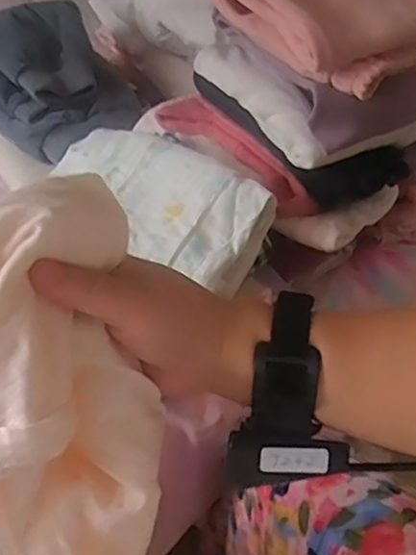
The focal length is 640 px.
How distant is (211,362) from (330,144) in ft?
1.06

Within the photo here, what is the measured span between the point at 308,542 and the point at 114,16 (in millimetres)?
839

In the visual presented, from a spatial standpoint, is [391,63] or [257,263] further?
[257,263]

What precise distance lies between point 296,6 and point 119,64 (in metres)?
0.64

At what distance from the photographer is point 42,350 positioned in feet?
1.02

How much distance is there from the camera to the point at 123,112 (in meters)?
0.86

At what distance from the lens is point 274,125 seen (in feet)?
2.10

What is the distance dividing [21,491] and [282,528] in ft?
1.00

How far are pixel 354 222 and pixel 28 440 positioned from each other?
46.4cm

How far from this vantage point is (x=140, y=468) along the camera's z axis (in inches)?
13.69

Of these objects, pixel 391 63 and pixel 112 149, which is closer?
pixel 391 63

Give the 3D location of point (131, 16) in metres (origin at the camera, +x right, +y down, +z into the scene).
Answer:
(-0.118, -0.400, 0.979)

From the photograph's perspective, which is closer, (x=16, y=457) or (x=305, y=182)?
(x=16, y=457)

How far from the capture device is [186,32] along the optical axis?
85.8 centimetres

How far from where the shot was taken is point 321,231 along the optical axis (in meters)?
0.64

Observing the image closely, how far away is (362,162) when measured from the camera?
648mm

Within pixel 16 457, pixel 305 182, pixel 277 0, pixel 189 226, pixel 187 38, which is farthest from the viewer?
pixel 187 38

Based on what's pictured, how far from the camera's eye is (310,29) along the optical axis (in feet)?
1.70

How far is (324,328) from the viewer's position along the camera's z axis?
0.35 metres

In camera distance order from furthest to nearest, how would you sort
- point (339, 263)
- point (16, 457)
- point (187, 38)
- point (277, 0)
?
point (187, 38) → point (339, 263) → point (277, 0) → point (16, 457)

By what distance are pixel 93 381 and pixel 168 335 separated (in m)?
0.04

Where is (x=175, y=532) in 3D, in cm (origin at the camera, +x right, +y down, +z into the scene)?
(-4.1, 32.7, 84.5)

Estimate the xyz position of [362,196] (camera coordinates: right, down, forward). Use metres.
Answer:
(0.168, -0.088, 0.684)
